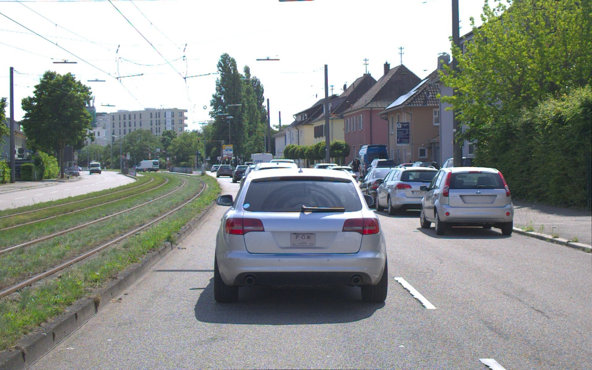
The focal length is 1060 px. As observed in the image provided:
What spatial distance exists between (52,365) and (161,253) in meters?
8.22

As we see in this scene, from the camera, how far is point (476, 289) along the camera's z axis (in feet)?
42.9

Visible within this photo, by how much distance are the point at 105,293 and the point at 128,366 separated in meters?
3.12

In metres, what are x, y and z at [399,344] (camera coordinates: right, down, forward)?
(0.90, 1.39, 9.04)

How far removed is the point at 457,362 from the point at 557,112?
26.9 metres

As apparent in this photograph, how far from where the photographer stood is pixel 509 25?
44098 millimetres

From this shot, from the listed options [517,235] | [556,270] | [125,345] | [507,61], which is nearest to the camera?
[125,345]

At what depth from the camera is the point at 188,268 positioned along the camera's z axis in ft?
50.8

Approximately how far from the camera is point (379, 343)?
31.7ft

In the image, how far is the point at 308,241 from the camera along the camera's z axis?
10.4 metres

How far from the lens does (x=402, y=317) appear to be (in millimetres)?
10598

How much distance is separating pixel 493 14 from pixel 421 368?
3422 cm

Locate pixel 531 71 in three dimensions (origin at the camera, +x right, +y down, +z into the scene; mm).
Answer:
(9400, -4301, 41916)

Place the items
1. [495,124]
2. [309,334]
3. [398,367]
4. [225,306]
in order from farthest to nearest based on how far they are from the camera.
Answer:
[495,124] → [225,306] → [309,334] → [398,367]

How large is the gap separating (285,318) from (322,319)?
371 mm

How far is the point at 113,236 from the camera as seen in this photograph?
19957mm

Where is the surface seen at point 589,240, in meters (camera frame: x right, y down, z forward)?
(5.71, 1.13, 20.46)

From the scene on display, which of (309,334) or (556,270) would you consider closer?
(309,334)

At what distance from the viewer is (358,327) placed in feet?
32.9

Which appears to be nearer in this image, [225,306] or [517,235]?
[225,306]

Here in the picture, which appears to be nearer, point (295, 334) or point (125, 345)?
point (125, 345)

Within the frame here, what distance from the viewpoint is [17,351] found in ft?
25.4

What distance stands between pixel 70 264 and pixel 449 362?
308 inches
